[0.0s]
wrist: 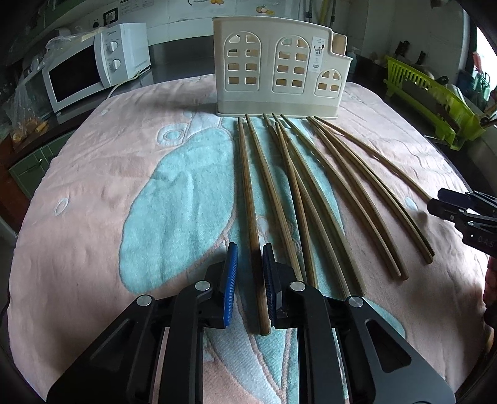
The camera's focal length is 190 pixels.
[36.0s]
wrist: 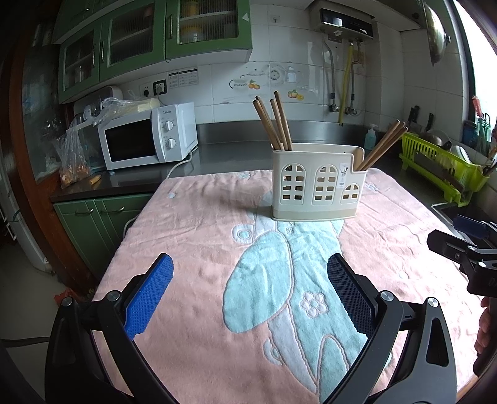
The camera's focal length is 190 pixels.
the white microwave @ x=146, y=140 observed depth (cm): 70.0
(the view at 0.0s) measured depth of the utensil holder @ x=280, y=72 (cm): 20.2
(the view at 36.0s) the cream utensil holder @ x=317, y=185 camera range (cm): 33.6
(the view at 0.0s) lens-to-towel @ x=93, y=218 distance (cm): 13.4
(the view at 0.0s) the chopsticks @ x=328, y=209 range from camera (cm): 14.9
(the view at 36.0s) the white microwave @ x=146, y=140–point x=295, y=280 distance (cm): 77.1
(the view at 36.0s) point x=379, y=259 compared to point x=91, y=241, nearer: point x=379, y=259
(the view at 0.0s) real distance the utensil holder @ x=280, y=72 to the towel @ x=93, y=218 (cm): 26.6
